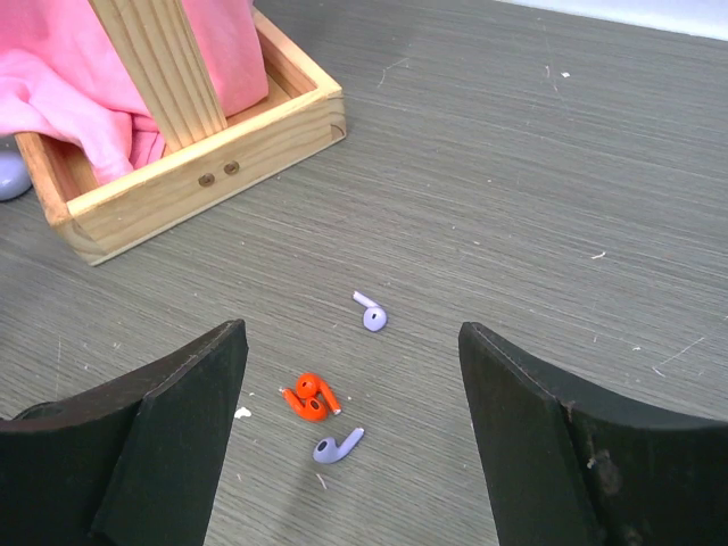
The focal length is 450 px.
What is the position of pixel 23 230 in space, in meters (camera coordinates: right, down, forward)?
(-0.276, -0.039, 0.364)

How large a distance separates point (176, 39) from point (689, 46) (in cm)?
48.1

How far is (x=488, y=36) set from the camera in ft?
1.53

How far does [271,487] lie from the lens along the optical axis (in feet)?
0.84

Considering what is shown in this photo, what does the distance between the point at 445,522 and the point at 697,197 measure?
0.31 metres

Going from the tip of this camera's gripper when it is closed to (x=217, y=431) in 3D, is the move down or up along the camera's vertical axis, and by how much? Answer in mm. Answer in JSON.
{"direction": "down", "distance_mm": 24}

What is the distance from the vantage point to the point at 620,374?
0.28 metres

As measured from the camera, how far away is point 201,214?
0.36 metres

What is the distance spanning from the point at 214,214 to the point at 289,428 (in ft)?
0.60

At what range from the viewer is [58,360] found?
0.30 metres

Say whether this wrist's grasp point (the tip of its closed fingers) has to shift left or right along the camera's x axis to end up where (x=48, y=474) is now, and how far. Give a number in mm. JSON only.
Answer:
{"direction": "left", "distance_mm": 38}

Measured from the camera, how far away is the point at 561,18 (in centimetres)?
47.6

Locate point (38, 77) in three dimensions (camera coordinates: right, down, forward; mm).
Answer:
(-263, -165, 364)

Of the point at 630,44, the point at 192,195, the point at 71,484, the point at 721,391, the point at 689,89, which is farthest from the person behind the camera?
the point at 630,44

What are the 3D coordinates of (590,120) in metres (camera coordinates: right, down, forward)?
(0.208, -0.141, 0.396)

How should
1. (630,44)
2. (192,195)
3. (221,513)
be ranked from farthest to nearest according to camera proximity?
1. (630,44)
2. (192,195)
3. (221,513)

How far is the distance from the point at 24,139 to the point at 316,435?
12.47 inches

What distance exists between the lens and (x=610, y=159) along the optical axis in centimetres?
37.1

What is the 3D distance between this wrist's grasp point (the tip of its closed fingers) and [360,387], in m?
0.14

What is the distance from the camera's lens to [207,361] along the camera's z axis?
0.11m

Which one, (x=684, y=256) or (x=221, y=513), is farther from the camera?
(x=684, y=256)

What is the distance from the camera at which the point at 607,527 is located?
6.6 centimetres

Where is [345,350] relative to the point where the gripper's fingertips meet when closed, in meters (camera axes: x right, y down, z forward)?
(-0.006, 0.030, 0.148)

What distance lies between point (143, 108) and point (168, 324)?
196mm

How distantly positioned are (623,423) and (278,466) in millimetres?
236

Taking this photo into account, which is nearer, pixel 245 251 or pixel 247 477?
pixel 247 477

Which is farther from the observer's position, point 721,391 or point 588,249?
point 588,249
